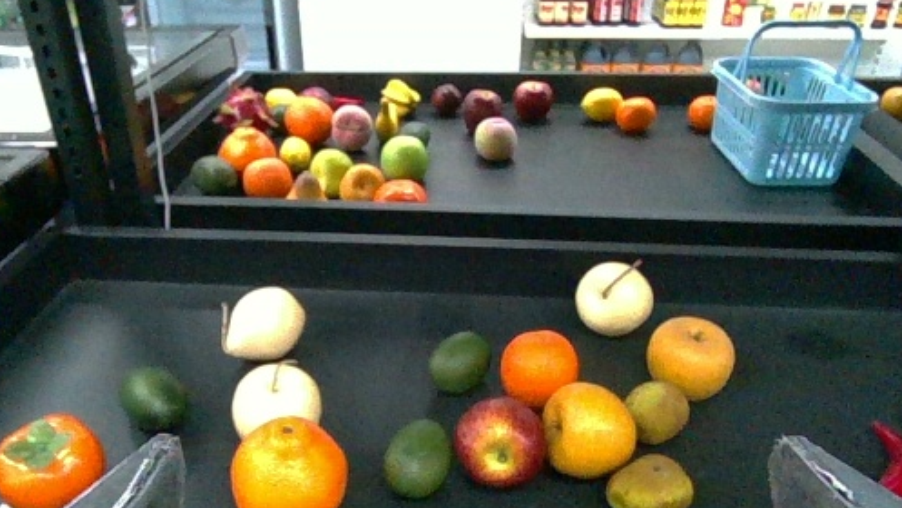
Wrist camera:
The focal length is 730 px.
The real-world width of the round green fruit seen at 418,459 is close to 59 millimeters.
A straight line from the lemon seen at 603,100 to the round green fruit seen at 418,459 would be 1085 millimeters long.
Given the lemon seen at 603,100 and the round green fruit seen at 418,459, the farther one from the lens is the lemon.
